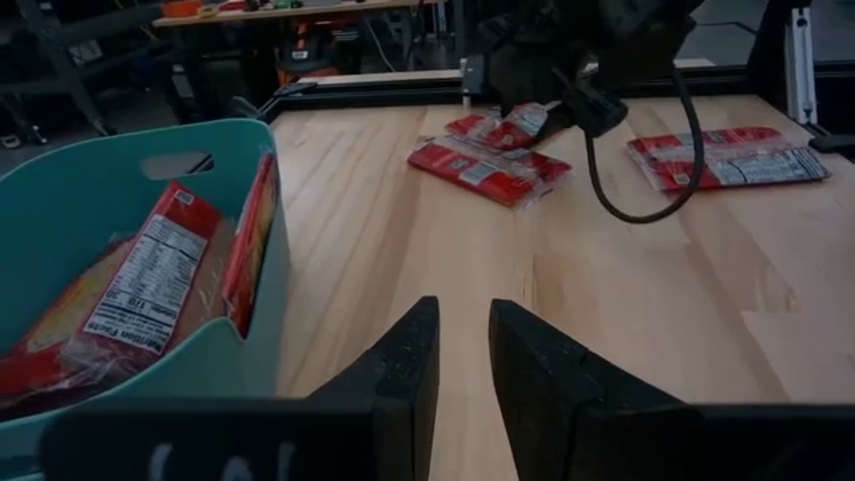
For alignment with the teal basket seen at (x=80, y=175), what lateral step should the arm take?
Left: 28.6 centimeters.

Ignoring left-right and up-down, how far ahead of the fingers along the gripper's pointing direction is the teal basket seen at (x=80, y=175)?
23.7 centimeters.

